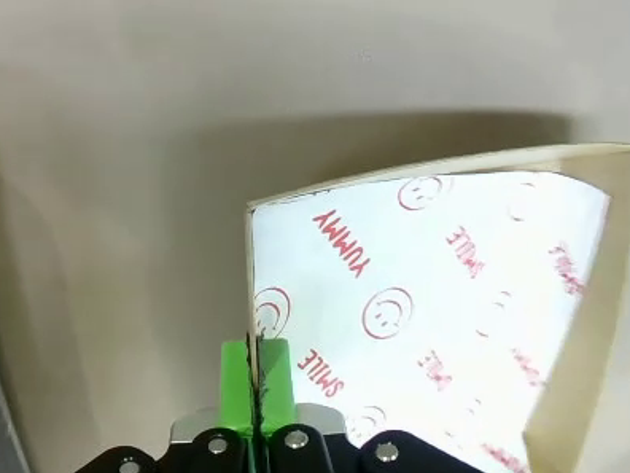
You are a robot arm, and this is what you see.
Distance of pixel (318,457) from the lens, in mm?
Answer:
100 mm
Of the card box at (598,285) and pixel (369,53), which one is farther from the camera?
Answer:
the card box at (598,285)
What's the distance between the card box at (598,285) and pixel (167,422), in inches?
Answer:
6.3 in
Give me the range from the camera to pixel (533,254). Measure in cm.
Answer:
18.5 cm
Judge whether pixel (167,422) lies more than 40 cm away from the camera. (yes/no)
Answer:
no
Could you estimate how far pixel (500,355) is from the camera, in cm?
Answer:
19.7 cm
